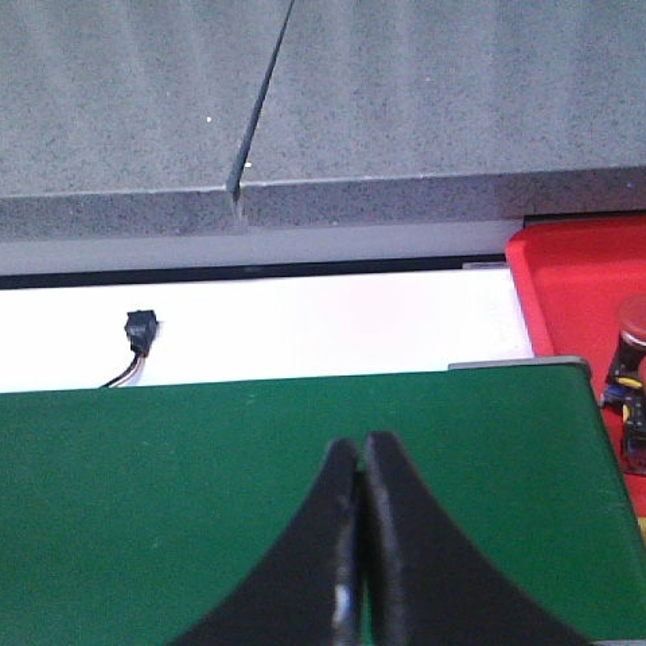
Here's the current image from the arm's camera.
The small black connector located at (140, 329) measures 2.3 centimeters across.
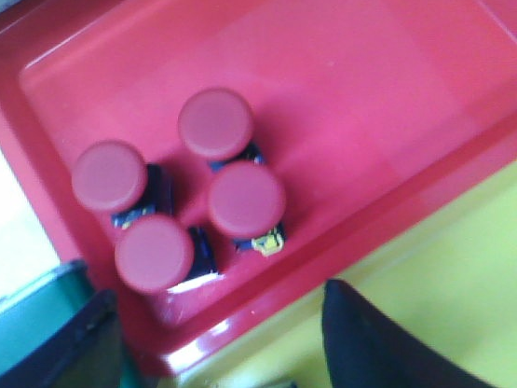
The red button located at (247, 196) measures 3.6 centimeters across.
